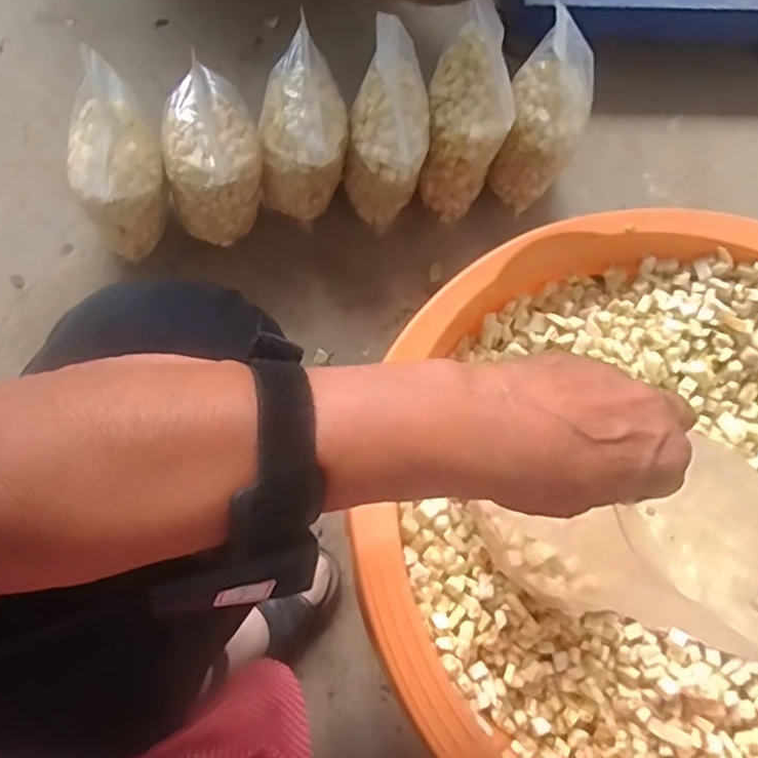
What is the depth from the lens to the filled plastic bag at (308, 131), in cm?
69.8
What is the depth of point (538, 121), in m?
0.661
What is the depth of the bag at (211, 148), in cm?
69.6
